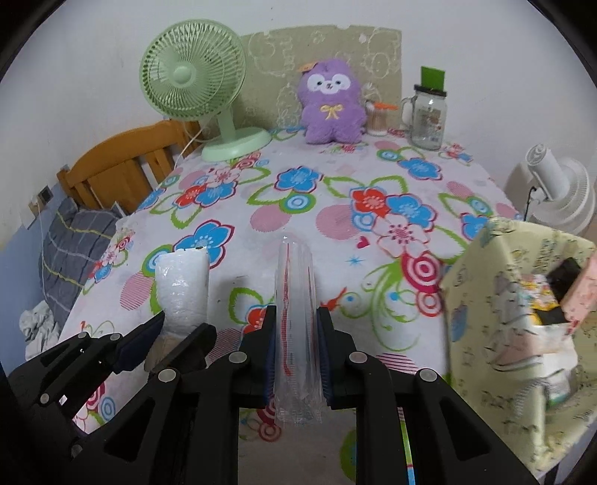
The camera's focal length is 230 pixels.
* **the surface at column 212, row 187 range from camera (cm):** 37.5
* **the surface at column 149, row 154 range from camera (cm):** 60.8
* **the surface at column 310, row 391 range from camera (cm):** 9.1
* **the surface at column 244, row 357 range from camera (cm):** 7.8
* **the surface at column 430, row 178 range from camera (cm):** 32.5
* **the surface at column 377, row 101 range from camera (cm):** 46.2
